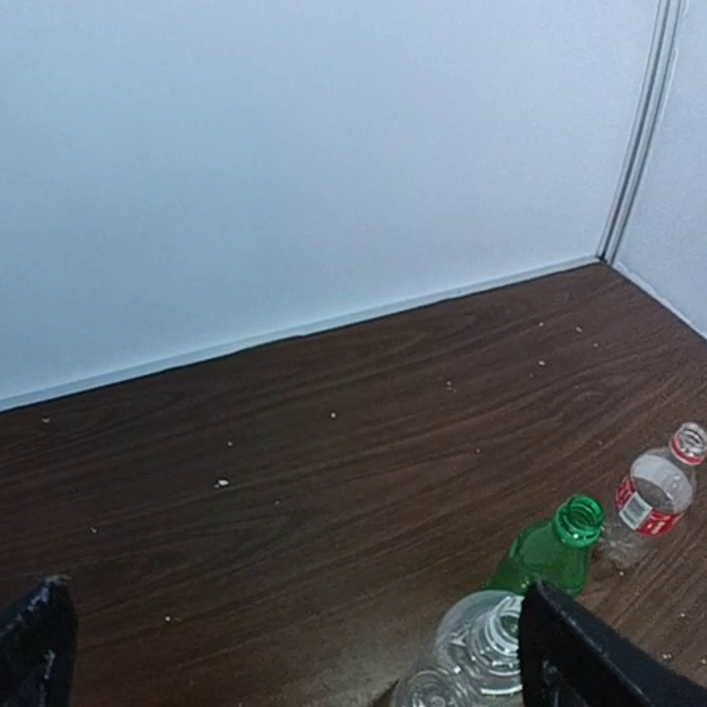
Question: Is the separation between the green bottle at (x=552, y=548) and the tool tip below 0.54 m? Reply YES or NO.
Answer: YES

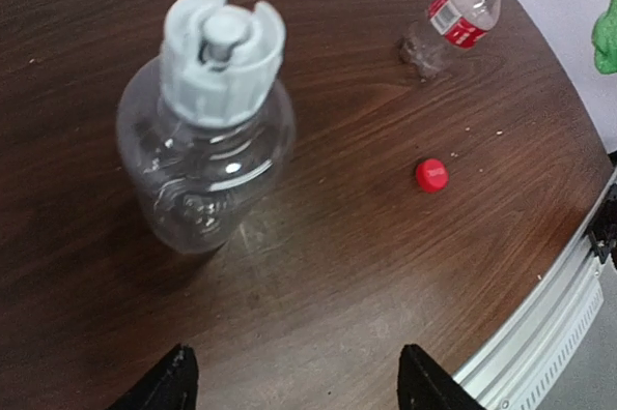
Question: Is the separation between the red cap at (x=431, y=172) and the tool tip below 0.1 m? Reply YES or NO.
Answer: NO

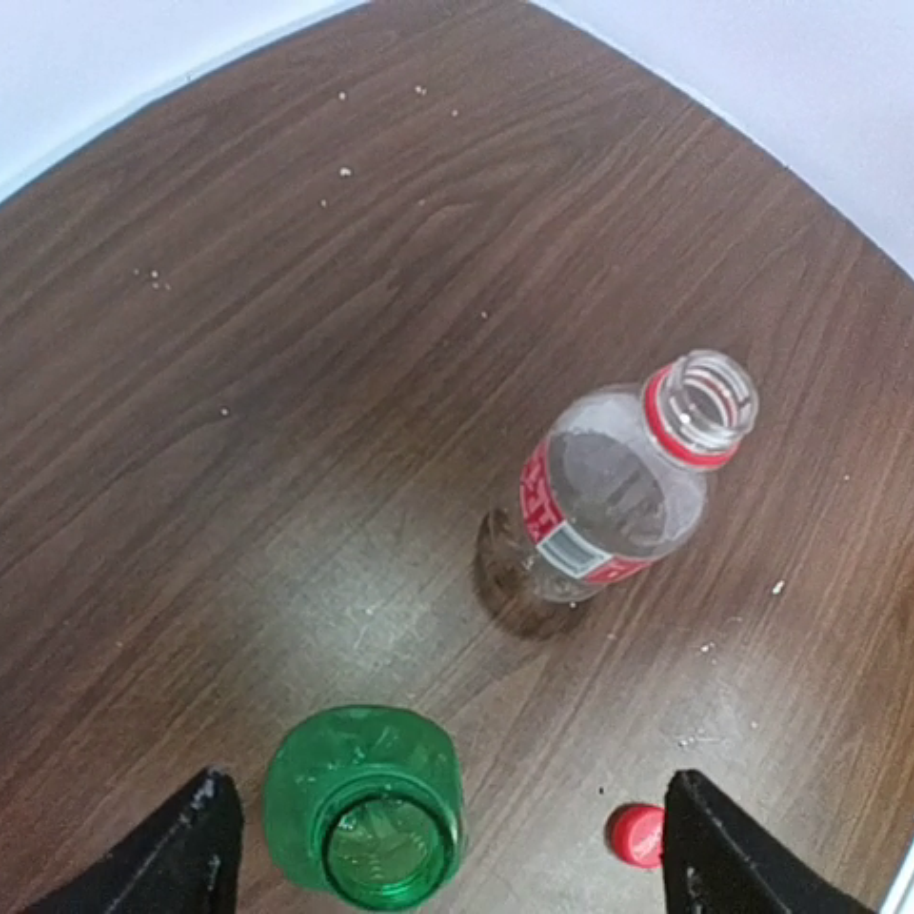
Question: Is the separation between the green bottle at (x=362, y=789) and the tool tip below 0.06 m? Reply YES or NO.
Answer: YES

